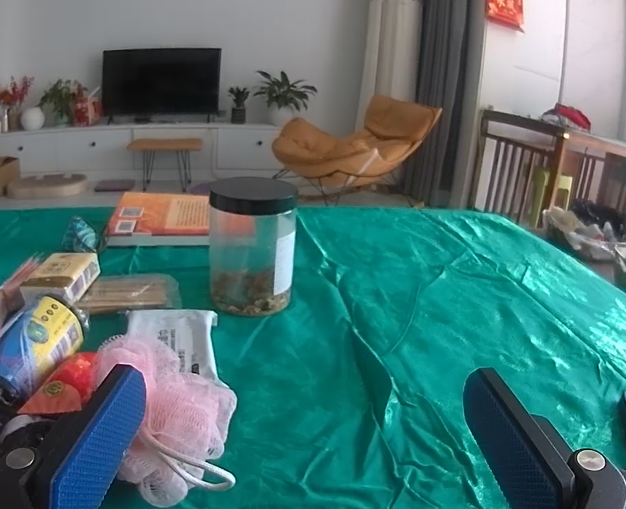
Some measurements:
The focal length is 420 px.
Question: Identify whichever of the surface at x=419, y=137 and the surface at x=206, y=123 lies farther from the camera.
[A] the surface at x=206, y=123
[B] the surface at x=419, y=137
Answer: A

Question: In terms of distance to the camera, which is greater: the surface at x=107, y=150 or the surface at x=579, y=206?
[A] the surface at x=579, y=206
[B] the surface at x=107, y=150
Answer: B

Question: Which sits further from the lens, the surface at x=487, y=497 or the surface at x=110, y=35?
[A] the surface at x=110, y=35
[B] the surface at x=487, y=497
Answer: A

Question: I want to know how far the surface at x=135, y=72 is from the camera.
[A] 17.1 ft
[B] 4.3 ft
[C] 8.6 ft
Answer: C

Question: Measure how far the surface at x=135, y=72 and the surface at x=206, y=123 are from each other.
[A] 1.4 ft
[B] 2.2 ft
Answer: B

